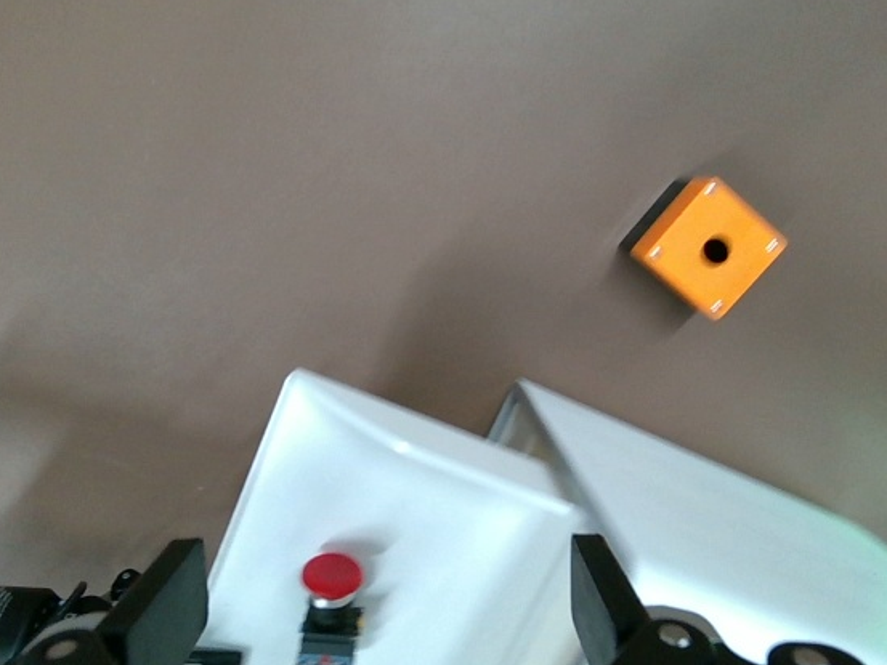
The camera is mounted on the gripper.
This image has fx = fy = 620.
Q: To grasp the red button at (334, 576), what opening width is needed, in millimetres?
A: 36
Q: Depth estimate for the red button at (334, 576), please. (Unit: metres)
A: 0.375
